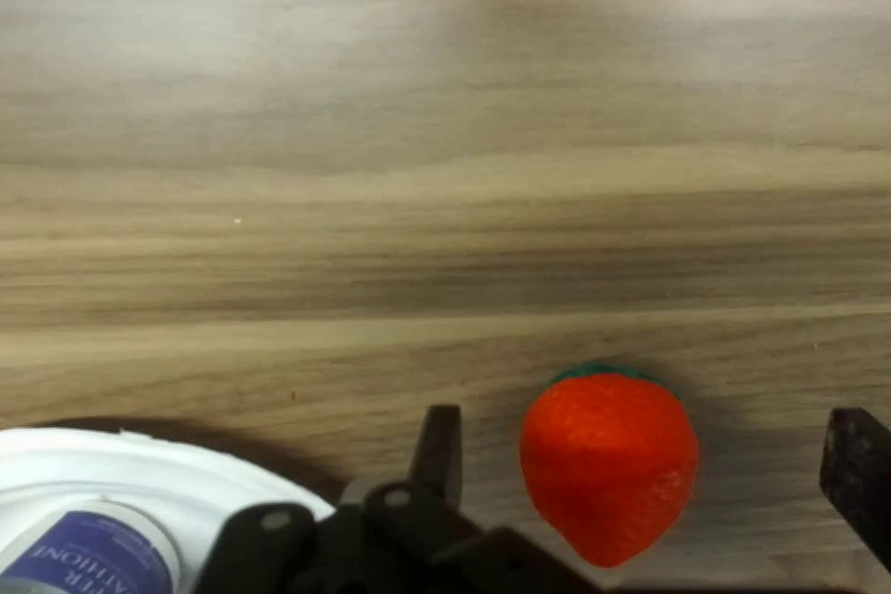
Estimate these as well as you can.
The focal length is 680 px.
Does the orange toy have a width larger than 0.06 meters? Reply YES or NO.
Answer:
NO
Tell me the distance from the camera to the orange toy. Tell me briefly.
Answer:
The orange toy sits 0.155 meters from the camera.
